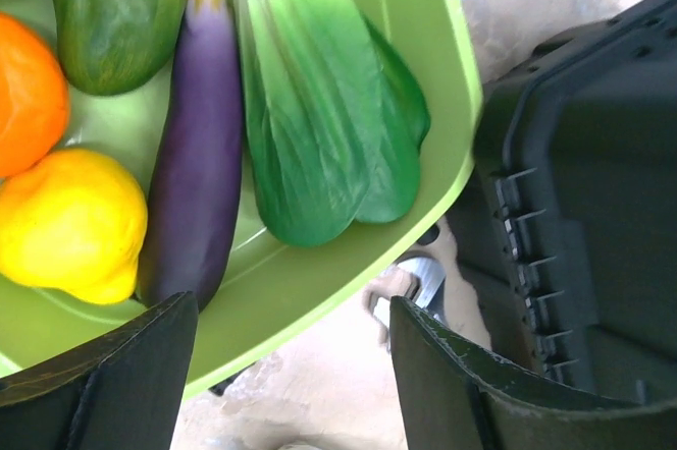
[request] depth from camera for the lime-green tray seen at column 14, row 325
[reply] 20 cm.
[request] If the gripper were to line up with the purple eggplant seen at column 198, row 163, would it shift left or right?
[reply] Left.
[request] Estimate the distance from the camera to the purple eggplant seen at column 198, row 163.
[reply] 23 cm.
